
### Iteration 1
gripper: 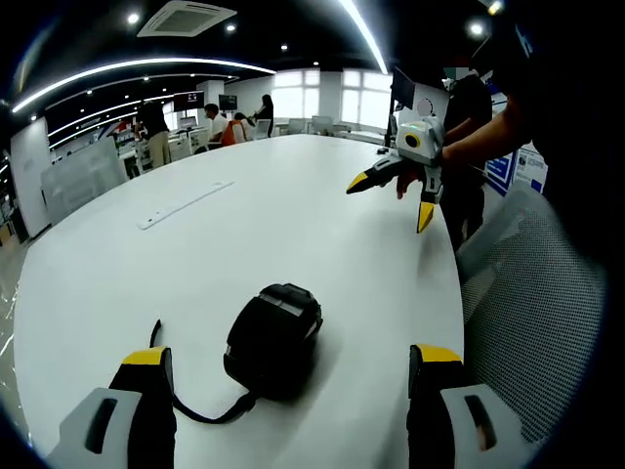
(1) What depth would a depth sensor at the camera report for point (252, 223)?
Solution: 37.7cm

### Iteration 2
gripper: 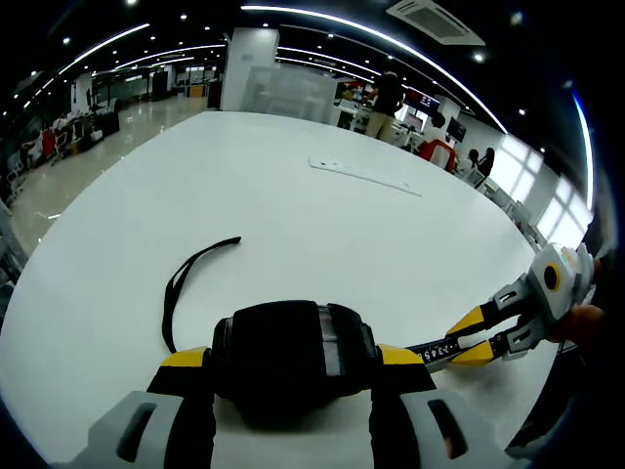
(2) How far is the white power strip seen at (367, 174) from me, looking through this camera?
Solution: 40.9cm
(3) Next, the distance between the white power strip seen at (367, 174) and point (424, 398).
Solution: 42.7cm
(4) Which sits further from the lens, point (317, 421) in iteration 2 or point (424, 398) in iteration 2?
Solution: point (317, 421) in iteration 2
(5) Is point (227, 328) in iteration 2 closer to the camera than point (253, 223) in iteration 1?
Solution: yes
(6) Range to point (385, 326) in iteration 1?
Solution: 20.8cm
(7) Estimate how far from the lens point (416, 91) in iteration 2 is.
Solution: 337.8cm
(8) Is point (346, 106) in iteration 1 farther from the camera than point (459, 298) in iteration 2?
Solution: yes
